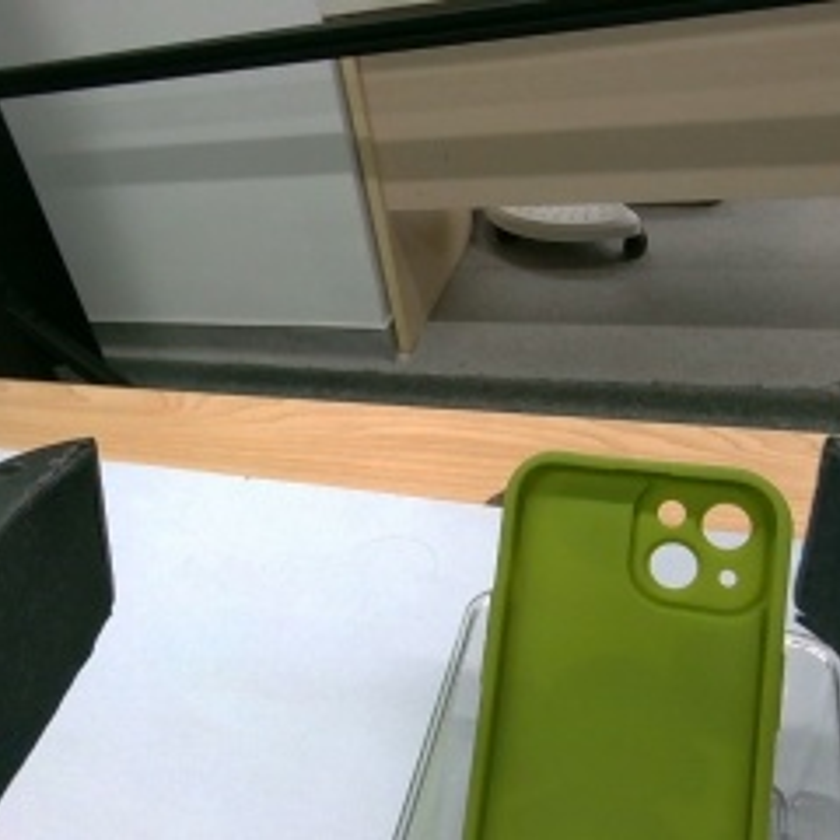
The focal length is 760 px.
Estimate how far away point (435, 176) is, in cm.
140.6
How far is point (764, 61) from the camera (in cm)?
110.6
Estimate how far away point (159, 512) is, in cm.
40.6
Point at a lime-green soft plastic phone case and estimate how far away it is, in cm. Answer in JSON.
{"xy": [628, 715], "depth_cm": 20.8}
